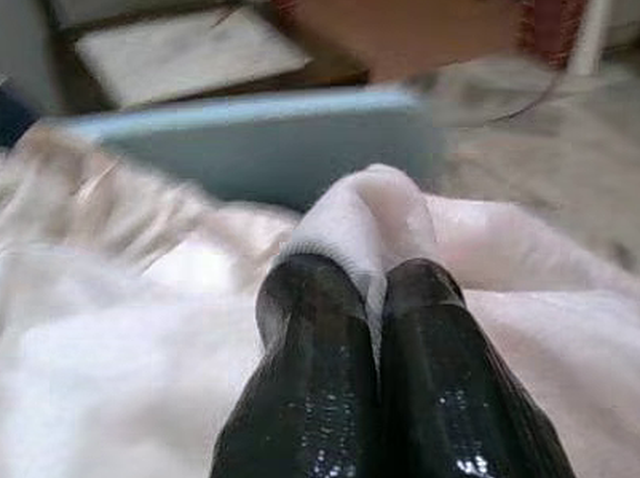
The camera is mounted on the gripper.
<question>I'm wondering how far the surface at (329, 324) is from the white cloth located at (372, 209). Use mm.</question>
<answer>About 40 millimetres apart.</answer>
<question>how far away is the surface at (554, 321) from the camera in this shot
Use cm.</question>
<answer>I'd say 10.8 centimetres.</answer>
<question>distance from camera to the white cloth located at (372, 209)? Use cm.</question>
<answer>Approximately 10.8 centimetres.</answer>
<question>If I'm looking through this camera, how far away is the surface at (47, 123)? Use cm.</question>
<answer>Estimated at 38.7 centimetres.</answer>
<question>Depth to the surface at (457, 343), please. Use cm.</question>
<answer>It's 6.8 centimetres away.</answer>
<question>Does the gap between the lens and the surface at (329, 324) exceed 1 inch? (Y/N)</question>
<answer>Y</answer>
